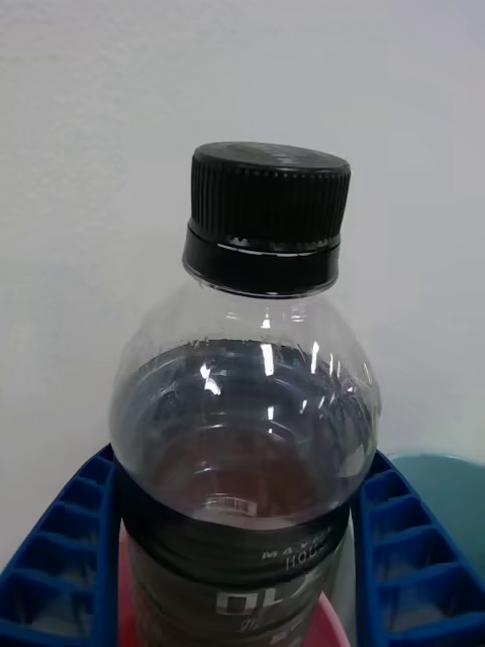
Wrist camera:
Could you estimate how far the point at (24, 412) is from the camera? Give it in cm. About 23.4 cm from the camera.
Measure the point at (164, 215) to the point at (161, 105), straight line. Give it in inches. Somewhere around 2.1 in.
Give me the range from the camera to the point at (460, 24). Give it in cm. Somewhere near 20.9 cm.
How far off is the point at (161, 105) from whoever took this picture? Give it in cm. Somewhere near 19.1 cm.
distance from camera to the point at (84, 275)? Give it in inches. The camera is 8.4 in from the point at (84, 275).
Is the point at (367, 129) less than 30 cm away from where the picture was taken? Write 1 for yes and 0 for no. 1
